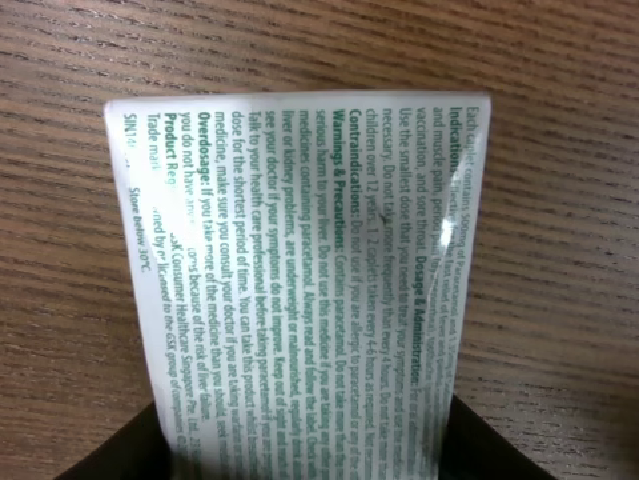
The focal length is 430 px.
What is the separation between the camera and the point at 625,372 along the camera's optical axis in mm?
101

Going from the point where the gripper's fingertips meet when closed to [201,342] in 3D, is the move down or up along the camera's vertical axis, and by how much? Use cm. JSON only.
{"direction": "up", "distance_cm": 1.9}

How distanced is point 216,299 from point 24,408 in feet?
0.23

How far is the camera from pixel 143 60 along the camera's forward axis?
0.262ft

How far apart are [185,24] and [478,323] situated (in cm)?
8.5

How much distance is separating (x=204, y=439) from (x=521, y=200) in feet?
0.25

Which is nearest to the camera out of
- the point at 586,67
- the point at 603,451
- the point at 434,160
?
the point at 434,160

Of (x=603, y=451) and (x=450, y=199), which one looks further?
(x=603, y=451)

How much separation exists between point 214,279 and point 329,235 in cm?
1.8

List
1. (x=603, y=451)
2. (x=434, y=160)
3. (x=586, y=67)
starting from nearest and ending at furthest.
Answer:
1. (x=434, y=160)
2. (x=586, y=67)
3. (x=603, y=451)

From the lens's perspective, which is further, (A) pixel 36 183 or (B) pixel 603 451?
(B) pixel 603 451

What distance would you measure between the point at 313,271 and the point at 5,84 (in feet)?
0.23

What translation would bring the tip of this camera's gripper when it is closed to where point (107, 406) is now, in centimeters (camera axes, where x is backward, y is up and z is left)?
(-0.4, -0.5, 4.7)

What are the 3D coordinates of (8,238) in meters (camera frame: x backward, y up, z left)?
(-0.088, 0.000, 0.065)

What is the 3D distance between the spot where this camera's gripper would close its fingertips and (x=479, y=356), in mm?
40

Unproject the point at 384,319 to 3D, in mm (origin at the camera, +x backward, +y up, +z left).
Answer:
(-66, -12, -10)

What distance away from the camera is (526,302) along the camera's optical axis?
9.5cm

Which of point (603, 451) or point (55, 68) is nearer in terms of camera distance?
point (55, 68)

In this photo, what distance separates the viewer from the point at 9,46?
78 millimetres

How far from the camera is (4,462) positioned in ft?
0.34

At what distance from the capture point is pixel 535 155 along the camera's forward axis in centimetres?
8.7

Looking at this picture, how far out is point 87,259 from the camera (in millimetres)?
90

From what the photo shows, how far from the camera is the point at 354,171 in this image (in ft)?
0.20

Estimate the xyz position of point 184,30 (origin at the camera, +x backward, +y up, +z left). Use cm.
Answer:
(-7.9, 3.9, 2.5)

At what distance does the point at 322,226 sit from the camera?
0.204 feet

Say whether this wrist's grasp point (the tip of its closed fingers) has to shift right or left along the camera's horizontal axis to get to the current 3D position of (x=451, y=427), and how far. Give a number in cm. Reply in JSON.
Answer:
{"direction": "right", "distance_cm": 2.4}

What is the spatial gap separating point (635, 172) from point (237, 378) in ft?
0.29
